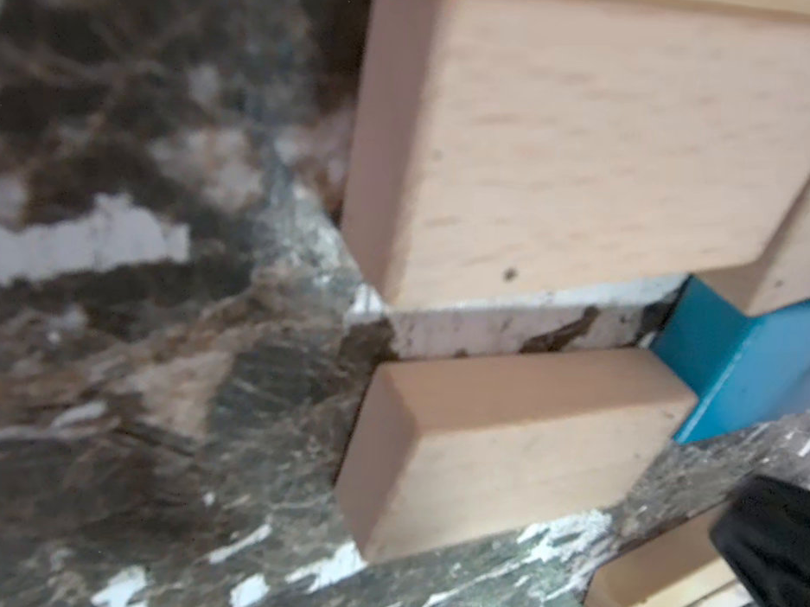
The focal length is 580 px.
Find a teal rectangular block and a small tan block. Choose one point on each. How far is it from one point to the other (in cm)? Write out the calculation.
Teal rectangular block: at (778, 363), depth ≈ 10.5 cm
Small tan block: at (489, 446), depth ≈ 8.6 cm
Difference in the image plane ≈ 5.7 cm
Depth difference = 10.5 - 8.6 = 1.9 cm
Straight-line distance = √(difference in the image plane² + depth difference²) = √(5.7² + 1.9²) = 6.0 cm
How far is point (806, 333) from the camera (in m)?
0.101
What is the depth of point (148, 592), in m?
0.099
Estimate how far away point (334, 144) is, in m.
0.063
